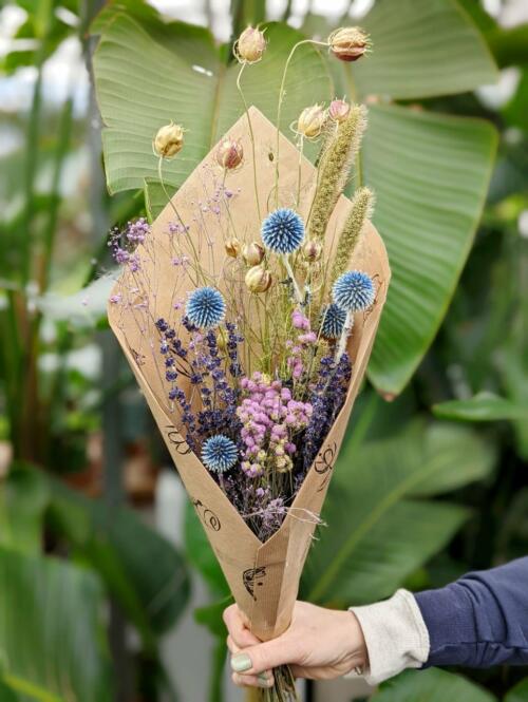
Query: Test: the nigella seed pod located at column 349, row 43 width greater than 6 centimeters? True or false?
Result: false
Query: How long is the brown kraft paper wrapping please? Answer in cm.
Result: 37.7
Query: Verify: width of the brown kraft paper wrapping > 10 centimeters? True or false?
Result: true
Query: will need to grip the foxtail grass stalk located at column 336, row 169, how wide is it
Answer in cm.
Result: 2.2
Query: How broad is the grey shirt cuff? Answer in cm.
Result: 7.2
